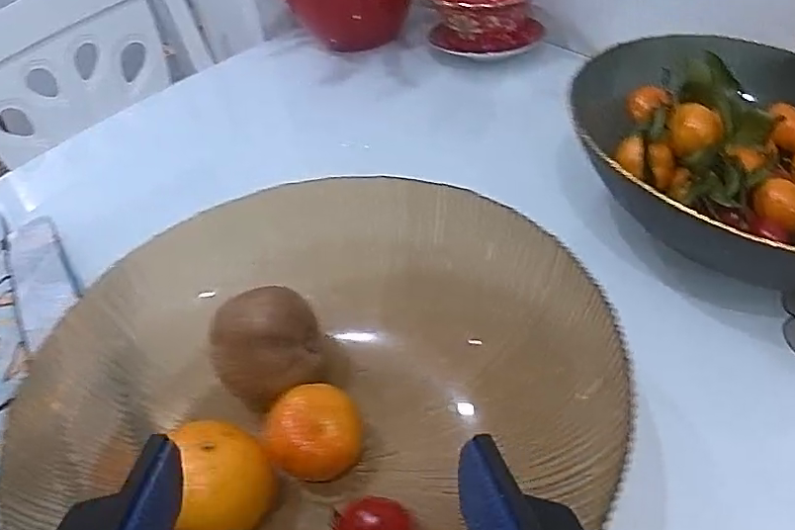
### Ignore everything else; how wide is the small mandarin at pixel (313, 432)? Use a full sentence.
The real width of the small mandarin at pixel (313, 432) is roughly 0.045 m.

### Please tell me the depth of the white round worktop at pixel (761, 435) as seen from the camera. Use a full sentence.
The white round worktop at pixel (761, 435) sits 0.235 m from the camera.

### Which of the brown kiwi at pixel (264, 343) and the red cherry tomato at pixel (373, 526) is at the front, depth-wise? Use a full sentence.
For the brown kiwi at pixel (264, 343) versus the red cherry tomato at pixel (373, 526), closer to the camera is the red cherry tomato.

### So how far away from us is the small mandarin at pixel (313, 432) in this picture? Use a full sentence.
The picture puts the small mandarin at pixel (313, 432) at a depth of 0.265 m.

